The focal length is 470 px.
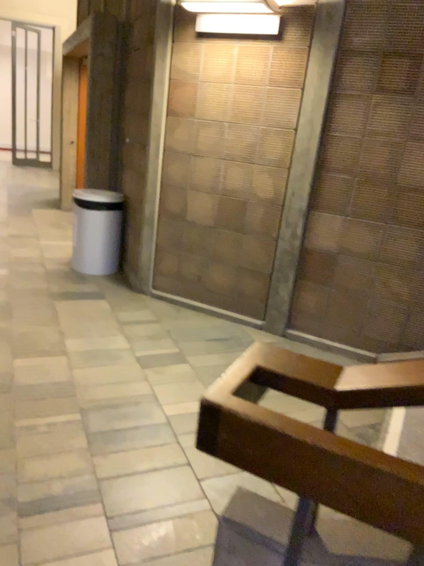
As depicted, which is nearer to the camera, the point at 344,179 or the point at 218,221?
the point at 344,179

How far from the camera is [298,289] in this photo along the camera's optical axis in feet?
11.1

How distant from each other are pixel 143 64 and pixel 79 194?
124 centimetres

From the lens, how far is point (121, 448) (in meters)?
2.12

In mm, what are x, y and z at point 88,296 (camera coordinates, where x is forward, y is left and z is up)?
(3857, 1001, -158)

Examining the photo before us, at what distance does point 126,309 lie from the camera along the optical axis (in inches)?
144

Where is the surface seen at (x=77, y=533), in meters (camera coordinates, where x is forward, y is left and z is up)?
(1.67, 0.47, -0.90)

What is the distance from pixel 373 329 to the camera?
3.20 m

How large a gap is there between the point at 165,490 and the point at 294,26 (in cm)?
279

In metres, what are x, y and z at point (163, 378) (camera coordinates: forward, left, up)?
(2.77, 0.28, -0.59)

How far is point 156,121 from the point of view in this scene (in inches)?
141

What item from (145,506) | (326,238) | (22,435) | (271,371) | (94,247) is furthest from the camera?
(94,247)

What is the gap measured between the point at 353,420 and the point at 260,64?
2.32m

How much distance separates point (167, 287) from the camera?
3922mm

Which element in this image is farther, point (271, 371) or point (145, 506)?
point (145, 506)

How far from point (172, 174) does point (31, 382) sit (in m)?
1.88

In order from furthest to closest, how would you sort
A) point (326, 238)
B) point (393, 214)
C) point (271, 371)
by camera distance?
point (326, 238) → point (393, 214) → point (271, 371)

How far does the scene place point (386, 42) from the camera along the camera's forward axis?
2.81 meters

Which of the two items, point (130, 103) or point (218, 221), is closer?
point (218, 221)

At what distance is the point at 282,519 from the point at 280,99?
2694mm

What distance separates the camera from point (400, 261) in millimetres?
3037

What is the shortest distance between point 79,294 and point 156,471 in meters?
2.17

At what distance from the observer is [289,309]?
345 centimetres
